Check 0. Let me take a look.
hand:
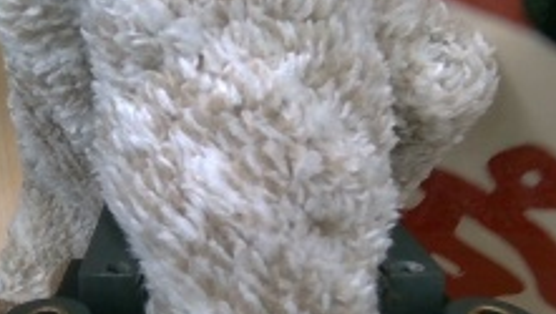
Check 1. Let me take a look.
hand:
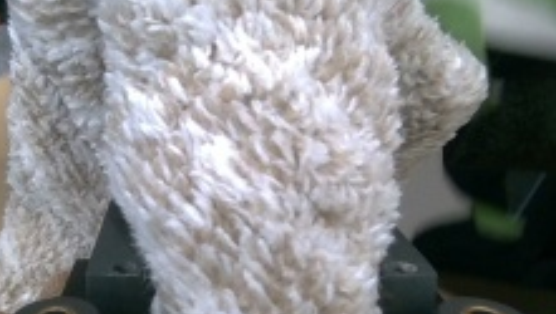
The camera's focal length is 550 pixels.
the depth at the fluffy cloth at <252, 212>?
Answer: 2.8 inches
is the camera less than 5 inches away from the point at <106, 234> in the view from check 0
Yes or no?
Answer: yes
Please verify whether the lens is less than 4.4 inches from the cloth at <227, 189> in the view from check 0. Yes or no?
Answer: yes
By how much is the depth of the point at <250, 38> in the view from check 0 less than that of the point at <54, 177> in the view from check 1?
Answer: 1.4 inches
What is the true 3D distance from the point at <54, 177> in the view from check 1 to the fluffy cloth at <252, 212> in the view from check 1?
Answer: 2.3 inches
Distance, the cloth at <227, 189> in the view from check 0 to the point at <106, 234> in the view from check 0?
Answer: 0.9 inches
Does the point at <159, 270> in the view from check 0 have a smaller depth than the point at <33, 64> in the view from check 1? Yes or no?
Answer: yes
